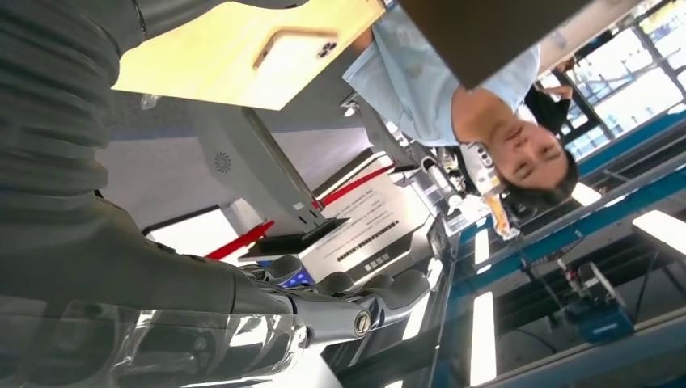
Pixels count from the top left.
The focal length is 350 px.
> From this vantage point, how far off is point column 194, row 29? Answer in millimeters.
388 millimeters
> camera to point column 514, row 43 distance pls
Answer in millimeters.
301 millimeters
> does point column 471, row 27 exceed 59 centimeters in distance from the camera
nope
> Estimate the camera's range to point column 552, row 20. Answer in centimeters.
28.6 centimeters
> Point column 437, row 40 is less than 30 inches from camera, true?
yep
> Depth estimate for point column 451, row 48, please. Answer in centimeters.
32.5 centimeters
